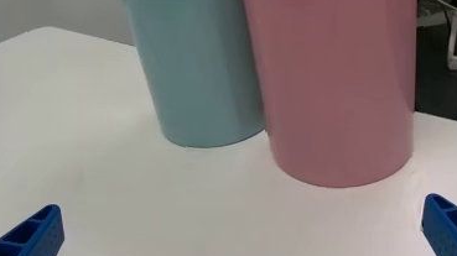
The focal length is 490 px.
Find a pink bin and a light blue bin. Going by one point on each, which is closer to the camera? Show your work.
Pink bin: at (336, 50), depth ≈ 39.1 cm
Light blue bin: at (190, 37), depth ≈ 48.7 cm
Depths: 39.1 < 48.7
Closer: pink bin
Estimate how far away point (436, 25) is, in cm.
269.6
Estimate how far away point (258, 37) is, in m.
0.431
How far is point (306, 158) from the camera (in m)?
0.459
